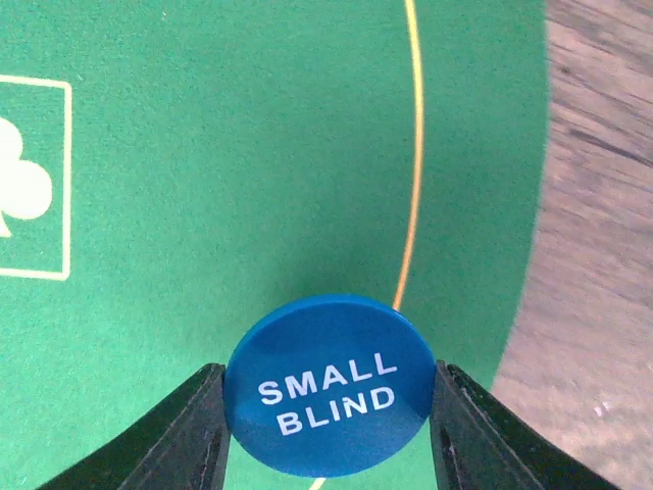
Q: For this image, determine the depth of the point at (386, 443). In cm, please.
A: 8.9 cm
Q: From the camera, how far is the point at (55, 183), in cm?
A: 11.3 cm
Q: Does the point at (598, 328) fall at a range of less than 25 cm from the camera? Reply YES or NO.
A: YES
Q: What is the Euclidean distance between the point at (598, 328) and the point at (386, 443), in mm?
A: 83 mm
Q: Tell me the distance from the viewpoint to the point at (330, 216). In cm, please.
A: 11.6 cm
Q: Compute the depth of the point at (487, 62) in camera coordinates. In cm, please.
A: 11.2 cm
